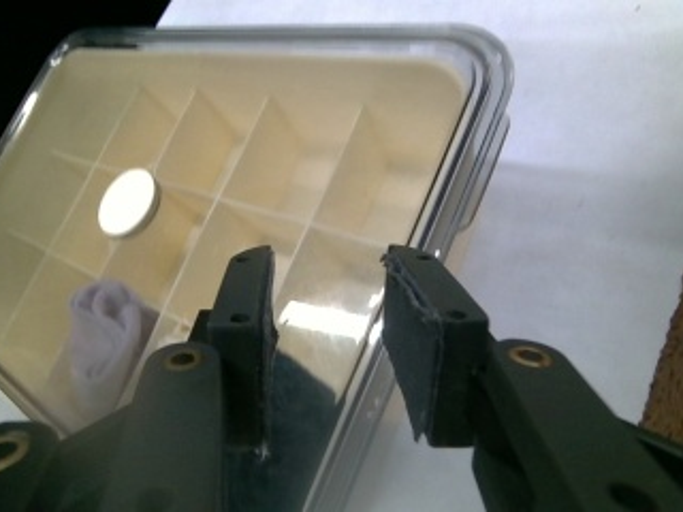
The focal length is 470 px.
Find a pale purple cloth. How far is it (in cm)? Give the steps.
Location: (112, 321)
Edge pixels: (75, 389), (125, 289)
Span in pixels = sqrt((125 - 75)**2 + (389 - 289)**2) = 112 px
Real span ~ 5.2 cm
Depth = focal length * real span / span in pixels = 470 * 5.2 / 112 = 21.8 cm
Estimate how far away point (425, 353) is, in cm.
7.6
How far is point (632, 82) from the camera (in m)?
0.21
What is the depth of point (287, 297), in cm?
20.6
